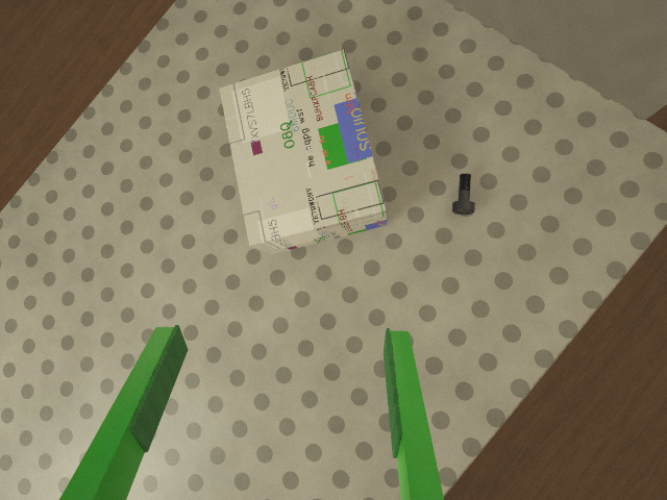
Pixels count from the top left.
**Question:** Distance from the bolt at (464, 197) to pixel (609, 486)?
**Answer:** approx 43.8 inches

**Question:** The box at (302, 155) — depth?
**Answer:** About 12.4 inches from the camera.

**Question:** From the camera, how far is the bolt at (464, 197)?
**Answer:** Somewhere near 13.3 inches.

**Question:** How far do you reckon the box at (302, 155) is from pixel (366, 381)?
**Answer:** I get 8.0 inches.

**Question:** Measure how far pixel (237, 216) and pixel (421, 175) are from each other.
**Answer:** It's about 7.2 inches.

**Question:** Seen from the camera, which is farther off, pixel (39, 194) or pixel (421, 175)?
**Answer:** Pixel (39, 194) lies farther out.

